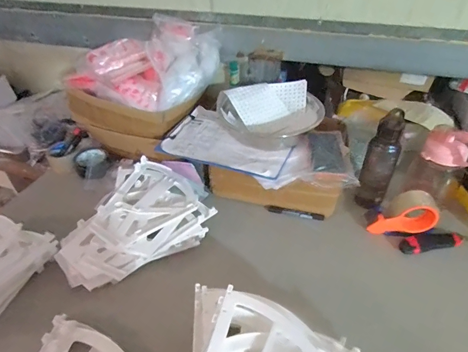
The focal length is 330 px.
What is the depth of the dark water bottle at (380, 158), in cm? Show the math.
Edges: (396, 108), (366, 209)
Real span ≈ 22.9 cm
Apparent span = √((396 − 366)² + (209 − 108)²) = 105 px
Depth = focal length × real span / apparent span = 330 × 22.9 / 105 = 72.0 cm
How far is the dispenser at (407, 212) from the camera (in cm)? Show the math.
Edges: (371, 219), (439, 218)
Real span ≈ 14.9 cm
Apparent span = √((439 − 371)² + (219 − 218)²) = 68 px
Depth = focal length × real span / apparent span = 330 × 14.9 / 68 = 72.3 cm
